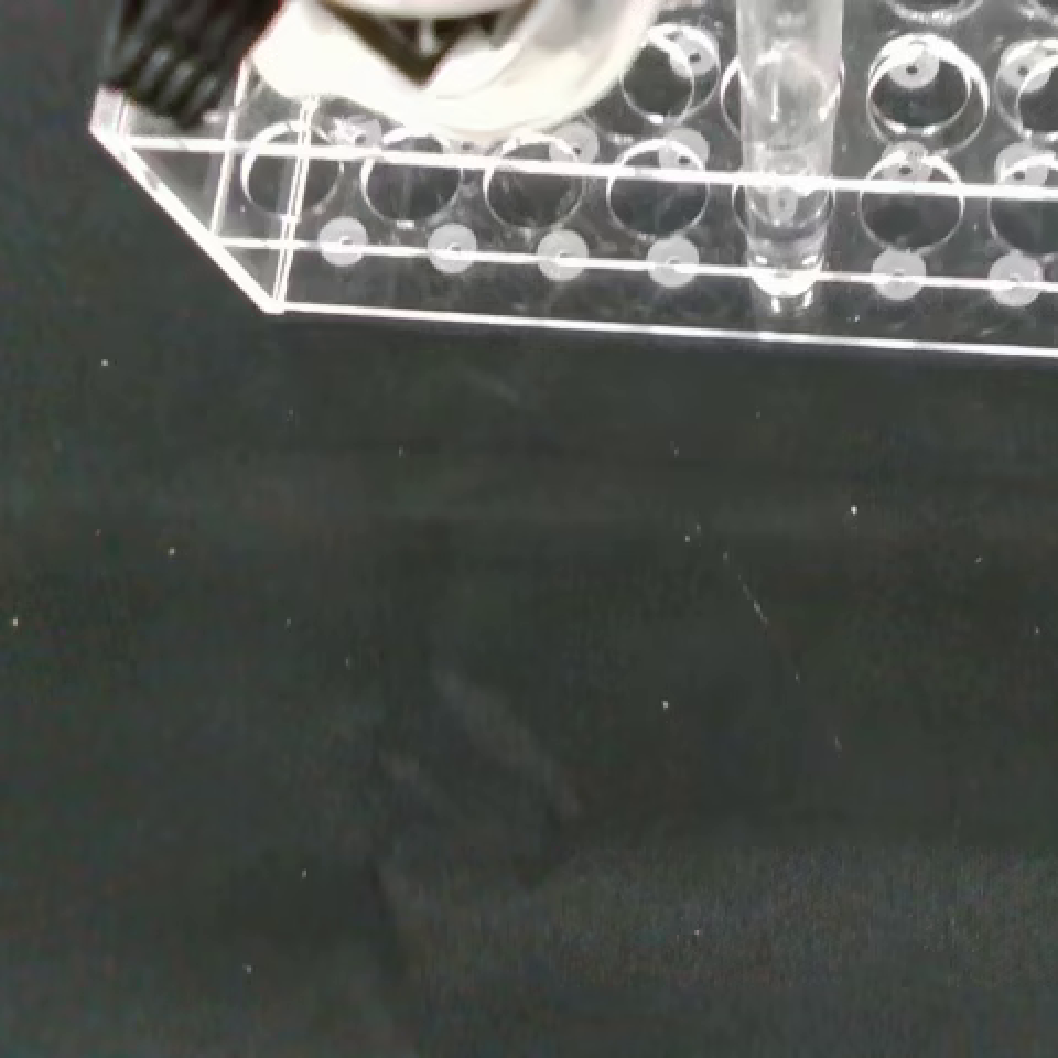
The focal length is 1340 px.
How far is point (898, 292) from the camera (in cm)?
28.5
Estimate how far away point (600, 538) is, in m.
0.278
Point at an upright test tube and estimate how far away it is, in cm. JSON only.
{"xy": [783, 133], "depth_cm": 22.7}
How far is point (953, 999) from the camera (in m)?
0.253
